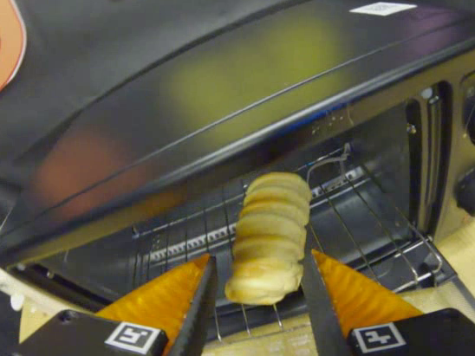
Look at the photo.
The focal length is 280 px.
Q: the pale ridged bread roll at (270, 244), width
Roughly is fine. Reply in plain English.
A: Maybe 4 centimetres.
